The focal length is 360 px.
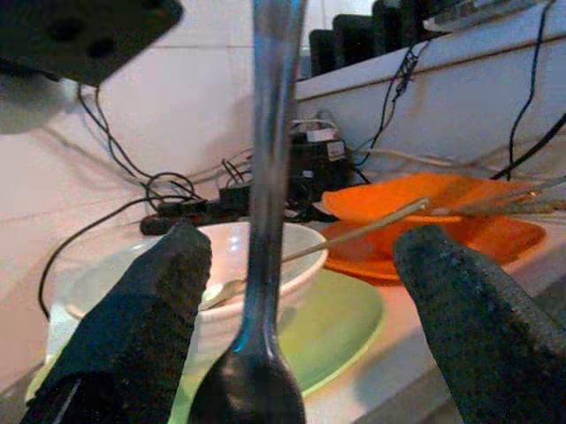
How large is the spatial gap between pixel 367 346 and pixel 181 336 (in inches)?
6.24

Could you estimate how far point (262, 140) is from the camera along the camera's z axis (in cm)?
6.3

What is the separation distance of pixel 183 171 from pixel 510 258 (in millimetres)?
622

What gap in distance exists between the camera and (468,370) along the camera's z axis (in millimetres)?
71

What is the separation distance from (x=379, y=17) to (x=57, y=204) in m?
0.681

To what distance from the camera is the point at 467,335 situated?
0.071 metres

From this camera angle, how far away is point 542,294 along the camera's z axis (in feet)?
0.873

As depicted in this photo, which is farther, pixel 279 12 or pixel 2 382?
pixel 2 382

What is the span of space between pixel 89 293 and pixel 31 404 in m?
0.187

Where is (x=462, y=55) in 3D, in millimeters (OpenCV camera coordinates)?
(241, -205, 464)

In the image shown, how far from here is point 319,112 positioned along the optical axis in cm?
77.3

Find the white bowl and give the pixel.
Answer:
(232, 251)

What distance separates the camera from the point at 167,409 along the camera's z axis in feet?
0.238

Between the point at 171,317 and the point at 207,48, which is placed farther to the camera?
the point at 207,48

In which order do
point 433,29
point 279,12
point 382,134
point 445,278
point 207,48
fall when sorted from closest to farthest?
point 279,12 < point 445,278 < point 433,29 < point 382,134 < point 207,48

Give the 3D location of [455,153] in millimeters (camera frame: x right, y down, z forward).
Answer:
(254, -82, 513)

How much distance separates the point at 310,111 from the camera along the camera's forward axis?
2.609 ft

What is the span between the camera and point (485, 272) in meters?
0.072
